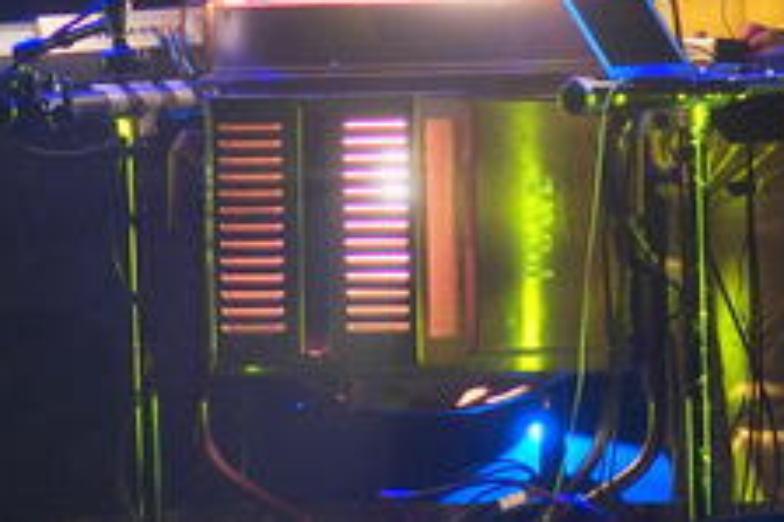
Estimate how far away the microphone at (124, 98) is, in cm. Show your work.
Edge pixels: (64, 100), (200, 94)
True span across the view ≈ 20.1 cm
Apparent span = √((200 - 64)² + (100 - 94)²) = 136 px
Focal length ≈ 13560 px
Distance from the camera = focal length · true span / apparent span = 13560 · 20.1 / 136 = 2004.1 cm
